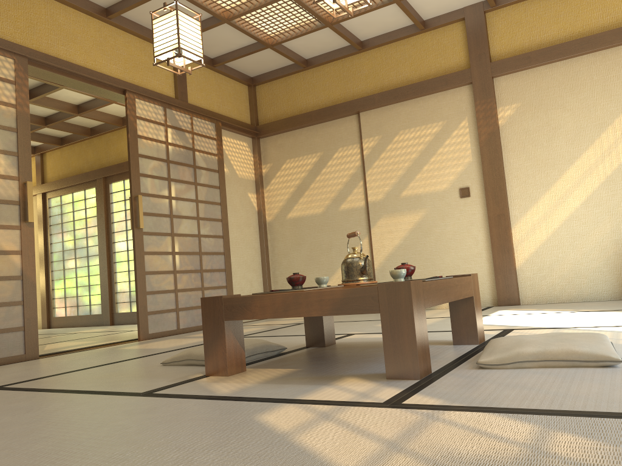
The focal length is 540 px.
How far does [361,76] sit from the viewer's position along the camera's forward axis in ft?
19.8

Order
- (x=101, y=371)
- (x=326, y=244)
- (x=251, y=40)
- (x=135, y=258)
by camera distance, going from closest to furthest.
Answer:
(x=101, y=371) < (x=135, y=258) < (x=251, y=40) < (x=326, y=244)

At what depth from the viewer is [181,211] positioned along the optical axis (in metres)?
5.33

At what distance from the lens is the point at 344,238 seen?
241 inches

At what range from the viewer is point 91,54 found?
4743 millimetres

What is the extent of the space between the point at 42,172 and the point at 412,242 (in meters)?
6.52

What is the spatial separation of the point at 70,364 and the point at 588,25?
5.08 metres

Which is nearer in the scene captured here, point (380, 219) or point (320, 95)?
point (380, 219)

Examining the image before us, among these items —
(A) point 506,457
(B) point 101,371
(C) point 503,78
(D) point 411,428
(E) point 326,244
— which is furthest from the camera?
(E) point 326,244

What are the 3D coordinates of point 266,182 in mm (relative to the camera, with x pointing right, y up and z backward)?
(-546, 629, -6682)

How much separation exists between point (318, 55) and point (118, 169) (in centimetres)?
356

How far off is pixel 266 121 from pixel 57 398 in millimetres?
4996

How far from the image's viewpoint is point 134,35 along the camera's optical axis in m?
5.20

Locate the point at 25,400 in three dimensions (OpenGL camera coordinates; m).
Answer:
(-1.15, -0.68, -2.17)

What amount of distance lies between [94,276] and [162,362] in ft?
19.5

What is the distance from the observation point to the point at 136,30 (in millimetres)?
5143

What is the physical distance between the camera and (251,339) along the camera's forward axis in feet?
10.1

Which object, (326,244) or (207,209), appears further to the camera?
(326,244)

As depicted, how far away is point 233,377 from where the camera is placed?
230cm

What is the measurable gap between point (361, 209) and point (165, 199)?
83.9 inches

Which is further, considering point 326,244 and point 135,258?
point 326,244

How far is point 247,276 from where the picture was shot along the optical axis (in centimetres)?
628

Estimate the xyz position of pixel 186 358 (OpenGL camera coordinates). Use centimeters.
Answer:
(-65, -65, -280)
